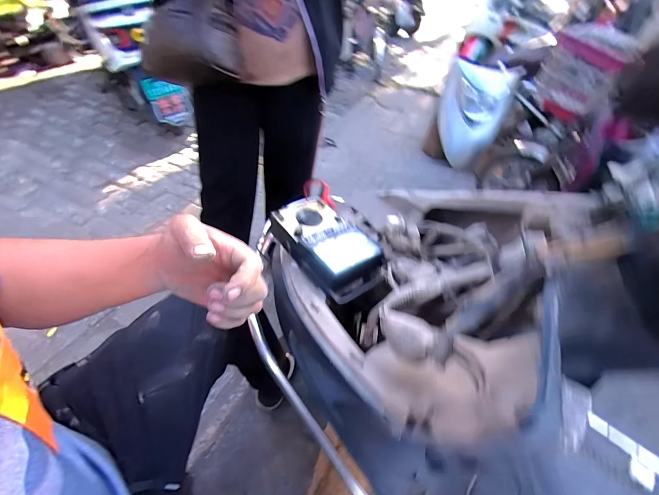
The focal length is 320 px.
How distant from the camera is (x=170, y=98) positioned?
1794 millimetres

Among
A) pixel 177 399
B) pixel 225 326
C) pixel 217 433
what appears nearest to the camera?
pixel 225 326

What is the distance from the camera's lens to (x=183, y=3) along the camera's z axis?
60.0cm

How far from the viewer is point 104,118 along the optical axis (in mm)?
2283

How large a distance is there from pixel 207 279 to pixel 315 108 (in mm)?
630

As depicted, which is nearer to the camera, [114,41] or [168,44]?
[168,44]

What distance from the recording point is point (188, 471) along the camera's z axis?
0.825m

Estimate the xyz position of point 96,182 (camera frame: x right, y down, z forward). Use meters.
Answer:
(-1.279, -0.355, 1.737)

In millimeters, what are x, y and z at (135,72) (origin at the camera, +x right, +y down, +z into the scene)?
(-1066, -962, 1745)

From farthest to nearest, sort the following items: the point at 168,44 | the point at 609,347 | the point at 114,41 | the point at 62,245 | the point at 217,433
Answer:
the point at 114,41 → the point at 217,433 → the point at 168,44 → the point at 62,245 → the point at 609,347

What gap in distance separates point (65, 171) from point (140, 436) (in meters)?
1.795

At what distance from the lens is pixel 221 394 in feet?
3.156

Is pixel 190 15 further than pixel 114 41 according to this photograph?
No

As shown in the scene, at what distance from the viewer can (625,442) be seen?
0.634 metres

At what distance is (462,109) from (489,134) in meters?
0.238

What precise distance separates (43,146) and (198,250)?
2.482 meters

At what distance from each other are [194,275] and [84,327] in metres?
1.058

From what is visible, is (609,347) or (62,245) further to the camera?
(62,245)

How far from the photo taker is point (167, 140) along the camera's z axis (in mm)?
2199

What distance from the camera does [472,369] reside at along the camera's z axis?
0.247m

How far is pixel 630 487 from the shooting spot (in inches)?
22.76

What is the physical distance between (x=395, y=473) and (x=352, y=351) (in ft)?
1.465

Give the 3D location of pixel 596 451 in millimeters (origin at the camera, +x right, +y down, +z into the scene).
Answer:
(529, 404, 628)
